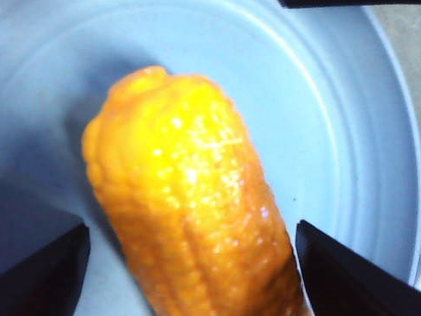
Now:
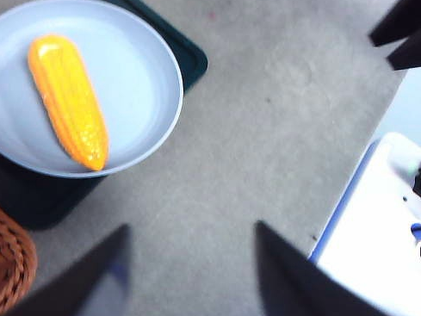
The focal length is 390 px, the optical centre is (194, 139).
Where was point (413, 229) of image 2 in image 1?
out of view
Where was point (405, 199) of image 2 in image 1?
out of view
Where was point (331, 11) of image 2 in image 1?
out of view
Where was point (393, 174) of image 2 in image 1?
out of view
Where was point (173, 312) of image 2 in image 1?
out of view
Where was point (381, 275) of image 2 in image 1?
out of view
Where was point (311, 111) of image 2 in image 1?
out of view
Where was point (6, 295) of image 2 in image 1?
out of view
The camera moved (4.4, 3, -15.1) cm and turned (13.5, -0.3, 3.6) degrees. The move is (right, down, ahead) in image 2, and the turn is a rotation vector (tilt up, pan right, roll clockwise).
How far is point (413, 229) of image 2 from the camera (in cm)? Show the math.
Same point in image 1: out of view, so can't triangulate
Estimated depth: about 44.2 cm
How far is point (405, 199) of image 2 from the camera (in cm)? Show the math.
Same point in image 1: out of view, so can't triangulate
Estimated depth: about 45.7 cm
